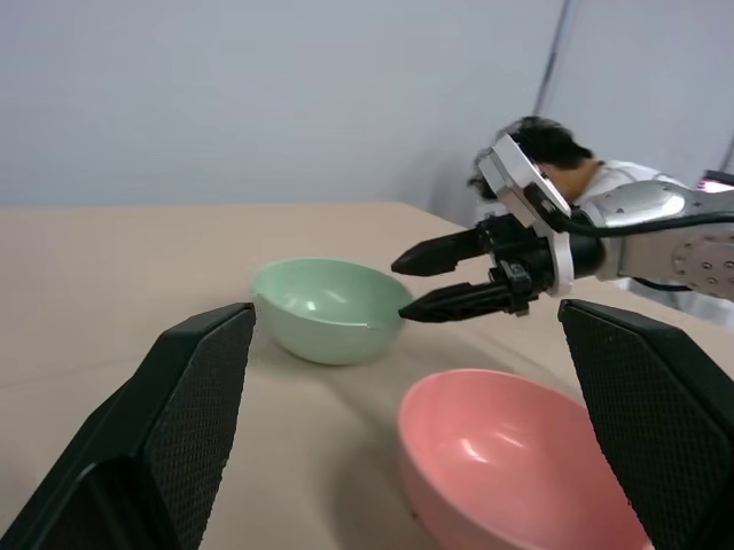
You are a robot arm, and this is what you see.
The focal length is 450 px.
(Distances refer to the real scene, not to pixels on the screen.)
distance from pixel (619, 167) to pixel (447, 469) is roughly 878mm
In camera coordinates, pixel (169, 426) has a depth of 61mm.
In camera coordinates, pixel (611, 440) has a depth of 82mm.
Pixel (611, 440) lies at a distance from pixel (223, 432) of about 70mm.
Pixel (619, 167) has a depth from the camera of 934mm.
